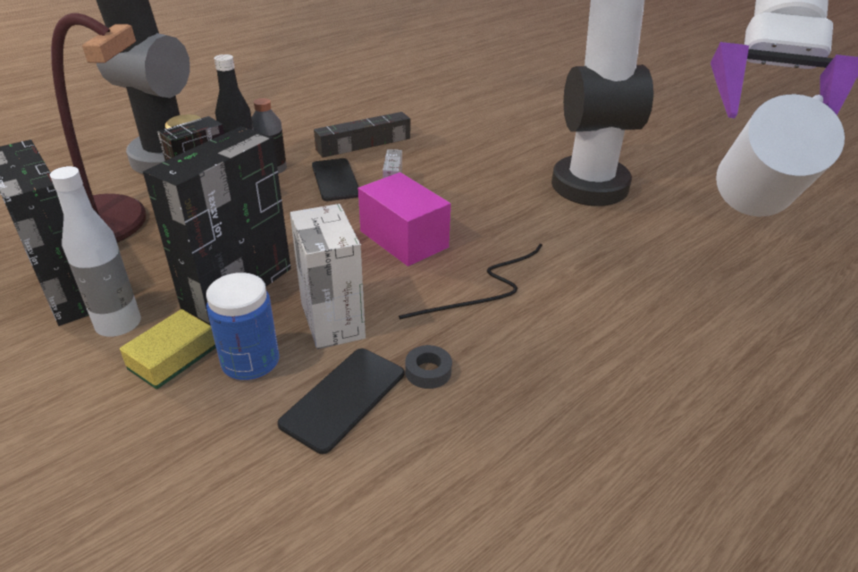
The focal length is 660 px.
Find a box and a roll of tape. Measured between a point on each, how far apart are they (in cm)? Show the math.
Box: pixel (329, 274), depth ≈ 80.9 cm
Roll of tape: pixel (428, 375), depth ≈ 81.4 cm
Offset in the image plane ≈ 17.5 cm
Depth offset = 81.4 − 80.9 = 0.5 cm
Total distance = √(offset in the image plane² + depth offset²) = √(17.5² + 0.5²) = 17.5 cm
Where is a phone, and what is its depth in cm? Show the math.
Location: (335, 180)
Edge pixels: (316, 181), (354, 177)
Size in the image = √((354 − 316)² + (181 − 177)²) = 38 px
True size ≈ 6.9 cm
Depth = focal length × true size ÷ size in the image = 660 × 6.9 ÷ 38 = 119.8 cm
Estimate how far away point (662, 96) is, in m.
1.597
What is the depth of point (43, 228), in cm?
82.1
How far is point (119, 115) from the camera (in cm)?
144.9
